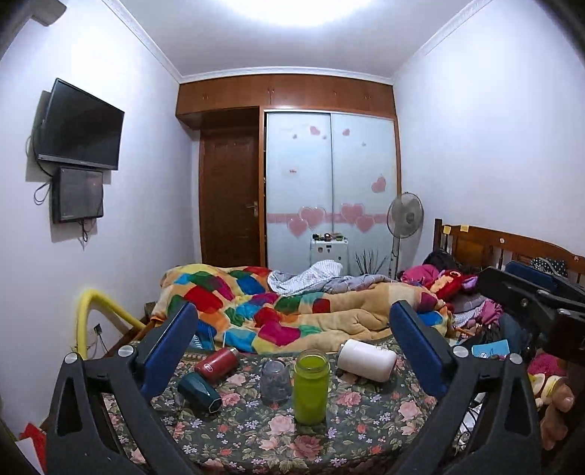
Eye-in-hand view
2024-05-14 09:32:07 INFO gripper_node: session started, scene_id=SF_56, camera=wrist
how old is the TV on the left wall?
Can't tell the TV's age from the photo.
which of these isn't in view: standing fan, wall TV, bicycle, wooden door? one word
bicycle
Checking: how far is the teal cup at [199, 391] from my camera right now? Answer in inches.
Depth: 14.6 inches.
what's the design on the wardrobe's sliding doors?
pink hearts
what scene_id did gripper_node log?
The logged scene_id is SF_56.
